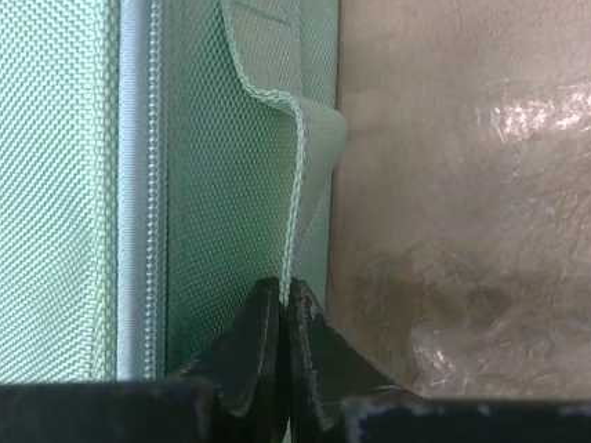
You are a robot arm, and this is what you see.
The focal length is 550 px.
**Quick one: depth of pixel (467, 222)?**
~6.2 inches

**Is pixel (47, 214) farther from the camera than pixel (570, 54), or is it the other way around?**
Pixel (570, 54)

**depth of pixel (43, 418)**
~1.3 inches

**farther from camera: pixel (83, 320) than pixel (467, 337)? True or false?**
False

**What's the distance from my viewpoint to pixel (188, 229)?**
~4.5 inches

